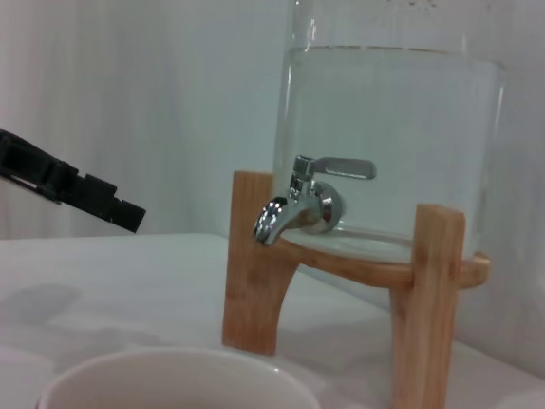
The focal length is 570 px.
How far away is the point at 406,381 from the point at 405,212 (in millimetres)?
108

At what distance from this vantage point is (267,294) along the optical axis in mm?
469

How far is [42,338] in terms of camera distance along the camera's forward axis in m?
0.479

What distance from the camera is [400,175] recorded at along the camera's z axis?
1.154ft

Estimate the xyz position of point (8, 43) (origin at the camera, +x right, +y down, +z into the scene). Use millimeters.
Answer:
(-519, -316, 1138)

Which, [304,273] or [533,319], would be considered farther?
[304,273]

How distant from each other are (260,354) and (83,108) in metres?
0.683

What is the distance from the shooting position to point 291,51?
0.366m

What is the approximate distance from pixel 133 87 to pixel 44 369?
0.588 metres

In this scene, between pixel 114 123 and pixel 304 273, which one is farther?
pixel 114 123

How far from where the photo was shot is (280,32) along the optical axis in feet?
2.364

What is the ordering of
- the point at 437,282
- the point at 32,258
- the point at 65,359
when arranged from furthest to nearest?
the point at 32,258
the point at 65,359
the point at 437,282

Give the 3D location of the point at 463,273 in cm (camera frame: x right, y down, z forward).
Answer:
(11.9, 4.3, 36.1)

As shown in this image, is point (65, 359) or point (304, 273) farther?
point (304, 273)

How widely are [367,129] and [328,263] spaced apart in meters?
0.092

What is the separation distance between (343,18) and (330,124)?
0.207 feet

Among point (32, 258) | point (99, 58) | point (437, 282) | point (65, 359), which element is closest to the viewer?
point (437, 282)

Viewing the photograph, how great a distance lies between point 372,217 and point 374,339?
0.229m

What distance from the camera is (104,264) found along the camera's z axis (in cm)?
70.7

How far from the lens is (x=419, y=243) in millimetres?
338

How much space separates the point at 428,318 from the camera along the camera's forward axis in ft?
1.112

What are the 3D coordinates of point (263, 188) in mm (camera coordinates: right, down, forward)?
(-7, -12, 437)

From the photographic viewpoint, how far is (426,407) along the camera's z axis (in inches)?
13.92
